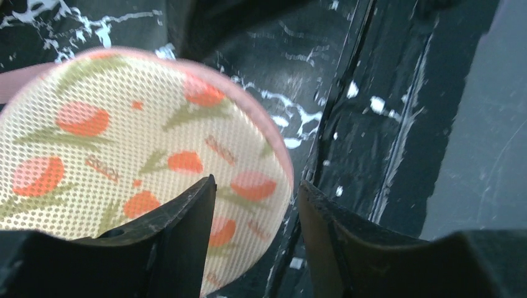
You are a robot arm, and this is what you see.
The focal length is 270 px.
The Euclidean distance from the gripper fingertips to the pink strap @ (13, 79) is 8 inches.
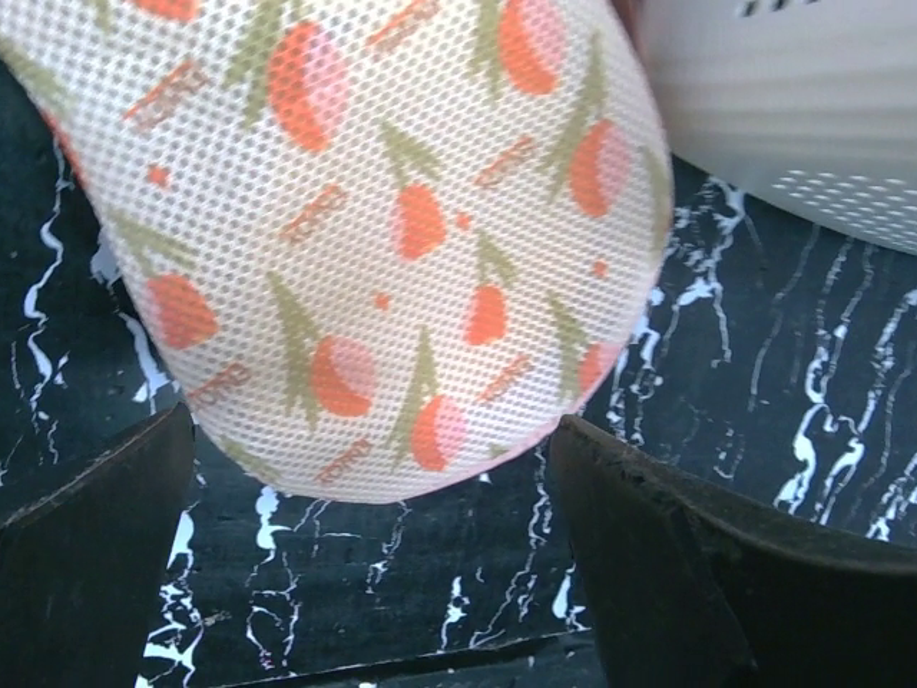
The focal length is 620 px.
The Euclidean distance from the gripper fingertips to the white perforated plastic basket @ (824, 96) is 6 inches.
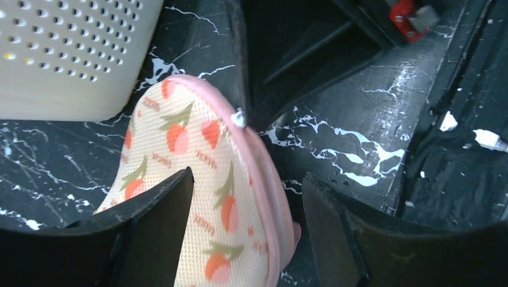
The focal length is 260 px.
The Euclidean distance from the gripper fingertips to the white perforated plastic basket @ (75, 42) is 6 inches.
